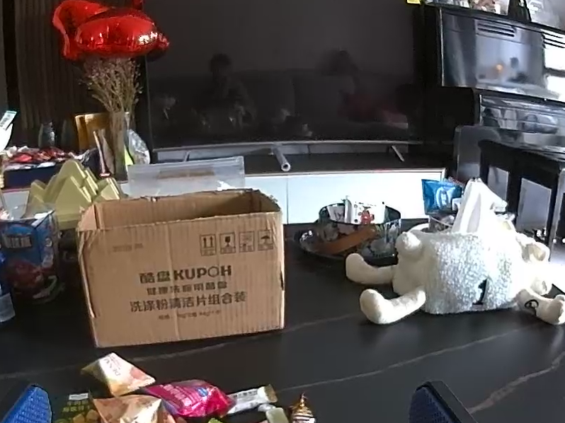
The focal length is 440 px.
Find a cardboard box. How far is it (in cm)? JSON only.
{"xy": [190, 265], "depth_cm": 48.0}
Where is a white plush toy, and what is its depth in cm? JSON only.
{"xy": [493, 268], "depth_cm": 51.5}
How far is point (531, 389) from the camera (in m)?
0.377
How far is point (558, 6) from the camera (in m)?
1.642
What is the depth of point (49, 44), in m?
1.773
